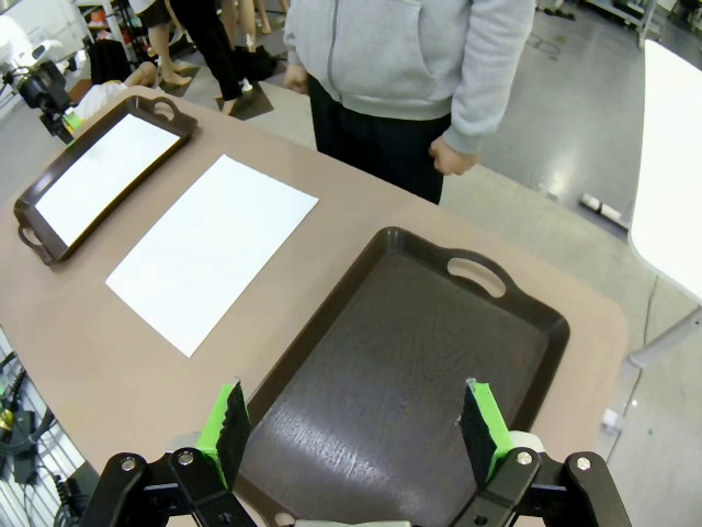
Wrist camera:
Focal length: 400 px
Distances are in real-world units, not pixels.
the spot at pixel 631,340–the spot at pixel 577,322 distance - 49.9 in.
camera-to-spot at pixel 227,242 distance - 22.2 in.
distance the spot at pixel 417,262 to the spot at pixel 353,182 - 6.8 in.
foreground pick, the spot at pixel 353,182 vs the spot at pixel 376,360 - The spot at pixel 376,360.
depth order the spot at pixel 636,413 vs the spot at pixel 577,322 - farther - The spot at pixel 636,413.
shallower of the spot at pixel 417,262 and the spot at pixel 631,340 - The spot at pixel 417,262.
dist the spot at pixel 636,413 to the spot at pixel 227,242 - 62.1 in.
